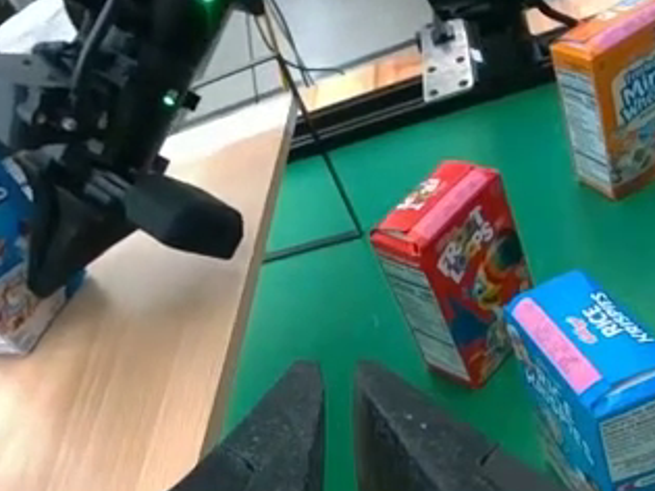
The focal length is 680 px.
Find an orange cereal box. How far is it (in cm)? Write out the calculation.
Pixel: (624, 53)
Edges: (617, 4), (632, 193)
Size in the image = sqrt((632 - 617)^2 + (193 - 4)^2) = 190 px
Physical size: about 13.2 cm
Depth = focal length * physical size / size in the image = 680 * 13.2 / 190 = 47.2 cm
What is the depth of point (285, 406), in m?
0.086
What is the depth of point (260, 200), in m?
0.412
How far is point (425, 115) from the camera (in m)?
0.687
